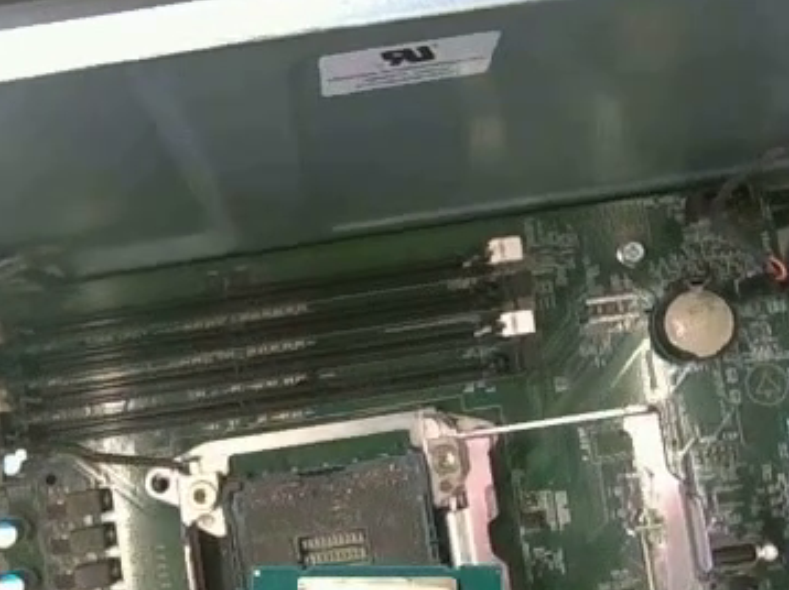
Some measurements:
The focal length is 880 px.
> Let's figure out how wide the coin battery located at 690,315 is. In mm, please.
Looks like 24 millimetres.
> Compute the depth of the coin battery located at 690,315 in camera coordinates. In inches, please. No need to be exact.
Looks like 10 inches.
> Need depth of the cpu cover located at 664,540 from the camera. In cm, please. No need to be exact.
Around 25 centimetres.
